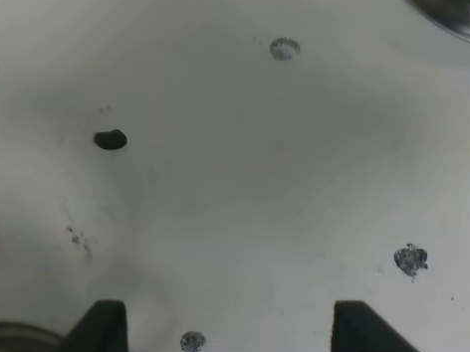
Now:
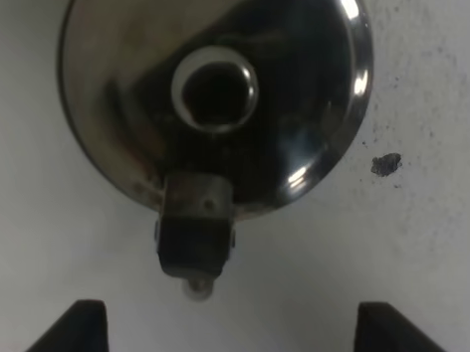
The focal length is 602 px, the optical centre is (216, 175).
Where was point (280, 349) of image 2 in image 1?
out of view
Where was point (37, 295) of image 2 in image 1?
out of view
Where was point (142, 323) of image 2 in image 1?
out of view
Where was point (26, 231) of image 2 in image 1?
out of view
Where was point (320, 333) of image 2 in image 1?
out of view
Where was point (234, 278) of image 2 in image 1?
out of view
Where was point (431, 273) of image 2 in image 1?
out of view
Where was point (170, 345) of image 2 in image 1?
out of view
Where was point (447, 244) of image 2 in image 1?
out of view
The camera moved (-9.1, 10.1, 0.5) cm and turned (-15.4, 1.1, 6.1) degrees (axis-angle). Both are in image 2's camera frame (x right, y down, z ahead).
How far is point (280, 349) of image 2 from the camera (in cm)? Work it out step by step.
Same point in image 1: out of view, so can't triangulate
Depth ~ 25.4 cm
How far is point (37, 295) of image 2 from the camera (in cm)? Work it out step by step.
Same point in image 1: out of view, so can't triangulate
Depth ~ 25.5 cm
